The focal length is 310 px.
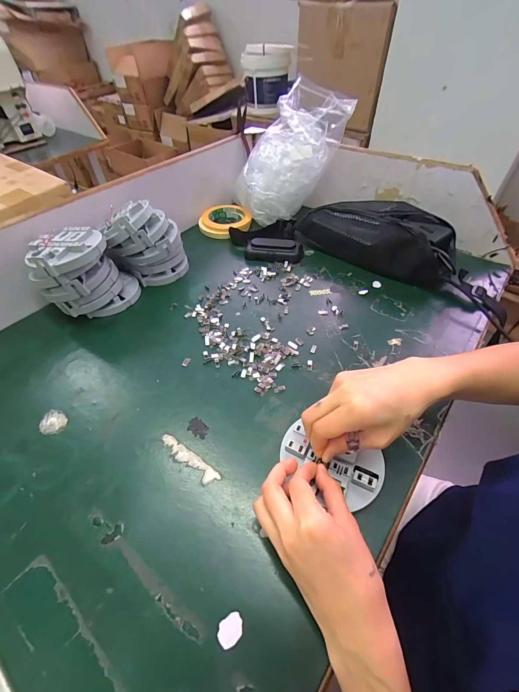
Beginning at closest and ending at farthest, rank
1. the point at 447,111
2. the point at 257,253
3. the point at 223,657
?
1. the point at 223,657
2. the point at 257,253
3. the point at 447,111

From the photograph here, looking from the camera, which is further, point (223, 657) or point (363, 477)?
point (363, 477)

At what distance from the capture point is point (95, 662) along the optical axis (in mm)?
231

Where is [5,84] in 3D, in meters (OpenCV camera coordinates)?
(-0.754, -0.778, 0.918)

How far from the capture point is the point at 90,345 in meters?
0.454

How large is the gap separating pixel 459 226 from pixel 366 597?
0.589 m

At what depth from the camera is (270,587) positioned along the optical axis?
0.260 m

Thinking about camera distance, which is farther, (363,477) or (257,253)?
(257,253)

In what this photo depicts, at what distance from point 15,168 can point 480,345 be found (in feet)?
3.099

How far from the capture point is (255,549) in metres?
0.278

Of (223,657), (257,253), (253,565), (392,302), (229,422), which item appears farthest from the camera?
(257,253)

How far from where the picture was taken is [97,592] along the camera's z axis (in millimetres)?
260

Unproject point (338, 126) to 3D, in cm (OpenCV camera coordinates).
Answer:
(15.0, -42.0, 59.0)

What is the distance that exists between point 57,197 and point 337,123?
1.887 feet

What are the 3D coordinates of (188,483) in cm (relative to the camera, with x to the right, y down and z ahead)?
(-7.3, 14.1, 31.7)

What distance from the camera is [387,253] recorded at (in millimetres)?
507

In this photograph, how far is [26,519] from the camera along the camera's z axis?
0.297 meters

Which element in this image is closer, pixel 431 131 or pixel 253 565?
pixel 253 565

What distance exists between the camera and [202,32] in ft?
5.604

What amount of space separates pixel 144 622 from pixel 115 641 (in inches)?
0.91

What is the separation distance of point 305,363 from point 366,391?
0.155 meters

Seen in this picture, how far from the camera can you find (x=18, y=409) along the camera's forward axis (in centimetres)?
38.0

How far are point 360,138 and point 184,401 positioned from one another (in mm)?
1414
